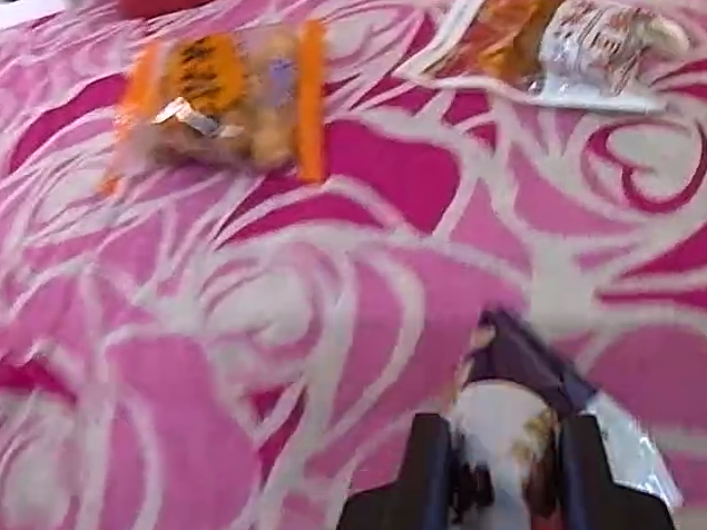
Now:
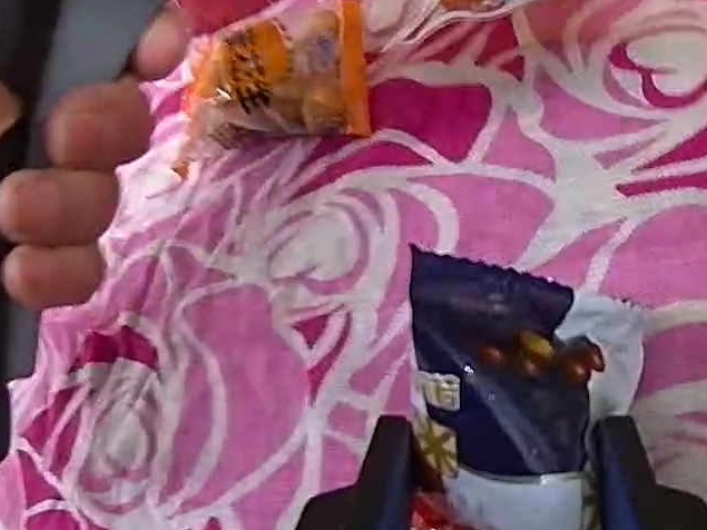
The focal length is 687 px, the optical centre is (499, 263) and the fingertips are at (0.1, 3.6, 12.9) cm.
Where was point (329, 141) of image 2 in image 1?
[275, 181]
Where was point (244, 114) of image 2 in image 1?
[189, 138]
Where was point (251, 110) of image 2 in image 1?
[198, 136]
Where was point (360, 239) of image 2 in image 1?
[313, 306]
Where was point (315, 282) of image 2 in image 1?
[263, 346]
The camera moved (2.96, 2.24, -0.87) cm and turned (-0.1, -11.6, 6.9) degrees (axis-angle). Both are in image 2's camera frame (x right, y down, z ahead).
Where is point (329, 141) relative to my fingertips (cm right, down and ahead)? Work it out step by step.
Same point in image 1: (275, 181)
Lens distortion: small
Corrected for the turn = (275, 181) rotated by (0.1, 11.6, -6.9) degrees = (413, 202)
Disparity in x = 413 - 329 = 84 px
Pixels from centre = 413 - 499 = -86 px
Depth = (focal length × move right - pixels from centre × move ahead) / disparity = (687 × 2.96 - (-86) × (-0.87)) / 84 = (2033.52 - 74.82) / 84 = 1958.7 / 84 = 23.3 cm
Right of the camera ≈ -6.0 cm
Down from the camera ≈ -4.3 cm
From the fingertips = (right, down, depth) - fingertips = (-6.0, -4.3, 23.3) - (0.1, 3.6, 12.9) = (-6.1, -7.9, 10.4) cm
Between the fingers? no
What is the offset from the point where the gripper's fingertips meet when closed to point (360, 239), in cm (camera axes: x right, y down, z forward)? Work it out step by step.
Same point in image 1: (313, 306)
Lens distortion: small
Corrected for the turn = (313, 306) rotated by (0.1, 11.6, -6.9) degrees = (462, 317)
Disparity in x = 462 - 360 = 102 px
Pixels from centre = 462 - 499 = -37 px
Depth = (focal length × move right - pixels from centre × move ahead) / disparity = (687 × 2.96 - (-37) × (-0.87)) / 102 = (2033.52 - 32.19) / 102 = 2001.33 / 102 = 19.6 cm
Right of the camera = (x - centre x) × depth / focal length = (360 - 499) × 19.6 / 687 = -4.0 cm
Down from the camera = (y - centre y) × depth / focal length = (239 - 263) × 19.6 / 687 = -0.7 cm
From the fingertips = (right, down, depth) - fingertips = (-4.0, -0.7, 19.6) - (0.1, 3.6, 12.9) = (-4.1, -4.3, 6.7) cm
Between the fingers? no
